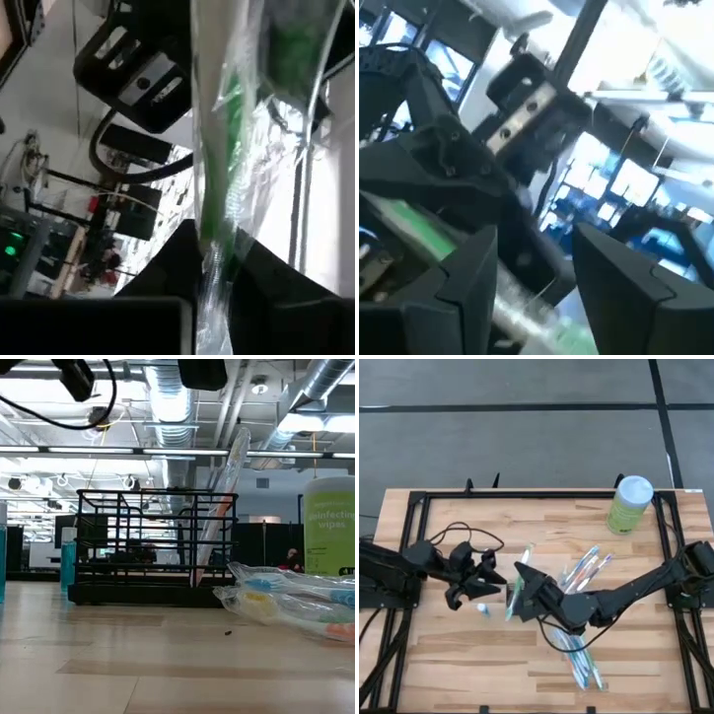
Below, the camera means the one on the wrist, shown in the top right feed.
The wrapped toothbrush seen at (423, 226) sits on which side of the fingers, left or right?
To center on the wrapped toothbrush seen at (423, 226), the arm must translate left.
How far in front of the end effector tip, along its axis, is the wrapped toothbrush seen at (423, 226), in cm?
Along where the gripper points, the separation between its tips and the wrapped toothbrush seen at (423, 226) is 2.9 cm.
